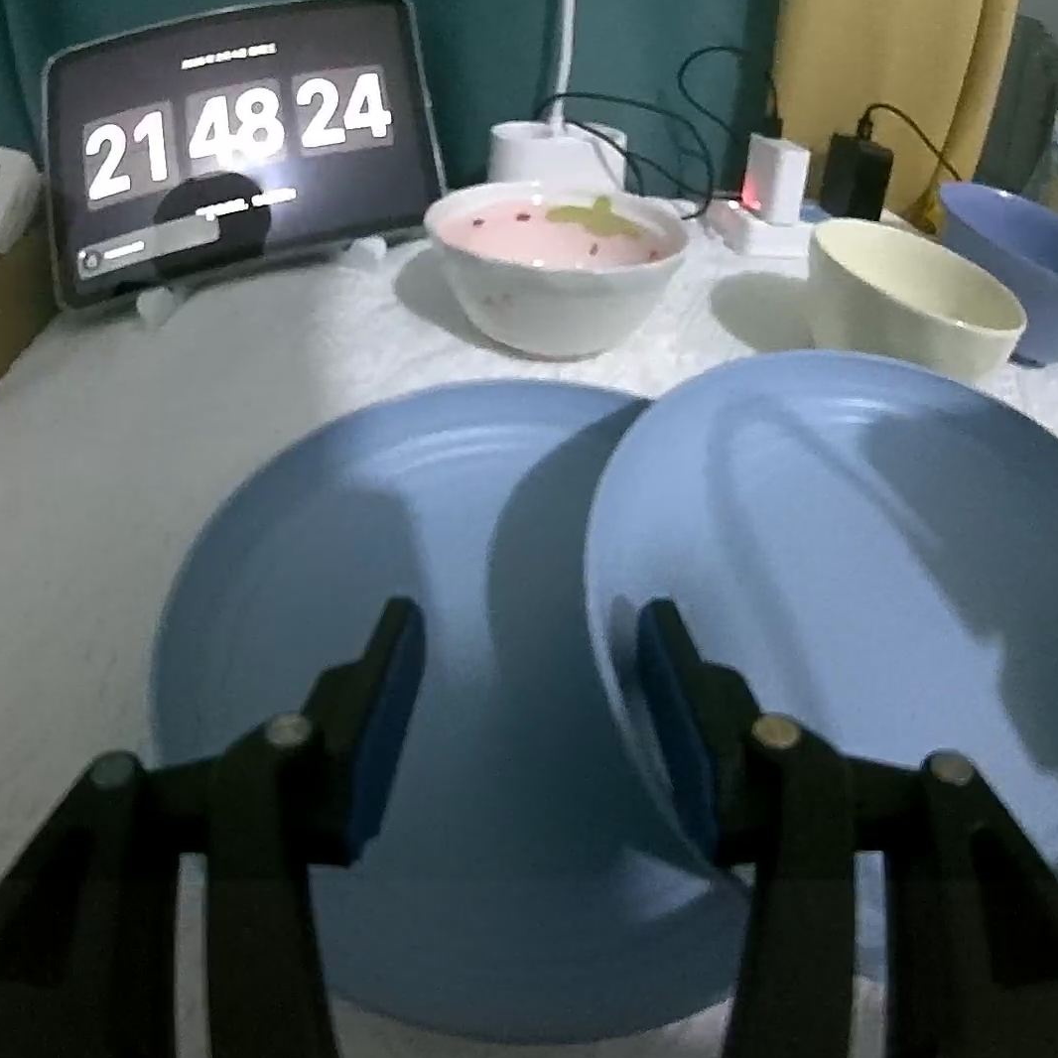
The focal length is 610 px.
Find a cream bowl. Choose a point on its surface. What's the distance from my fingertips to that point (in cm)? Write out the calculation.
Where the fingertips would meet: at (524, 624), depth ≈ 13.1 cm
Cream bowl: at (548, 310), depth ≈ 23.9 cm
Forward = object depth - fingertip depth = 23.9 - 13.1 = 10.8 cm
Right of the fingertips ≈ 0.9 cm
Down from the fingertips ≈ -9.7 cm
Distance = √(forward² + right² + down²) = √(10.8² + 0.9² + (-9.7)²) = 14.5 cm
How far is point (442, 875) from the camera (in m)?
0.112
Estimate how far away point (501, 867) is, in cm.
11.4
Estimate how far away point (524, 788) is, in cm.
13.0
